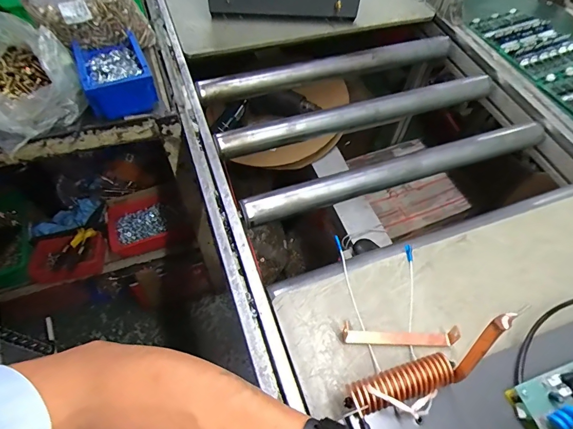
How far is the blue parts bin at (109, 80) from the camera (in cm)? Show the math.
Edges: (128, 30), (146, 113)
Real span ~ 13.9 cm
Span in pixels = sqrt((146 - 128)**2 + (113 - 30)**2) = 85 px
Focal length ~ 360 px
Distance from the camera = focal length * real span / span in pixels = 360 * 13.9 / 85 = 58.9 cm
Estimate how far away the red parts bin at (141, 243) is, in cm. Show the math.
Edges: (109, 245), (167, 231)
Real span ~ 14.7 cm
Span in pixels = sqrt((167 - 109)**2 + (245 - 231)**2) = 60 px
Distance from the camera = focal length * real span / span in pixels = 360 * 14.7 / 60 = 88.2 cm
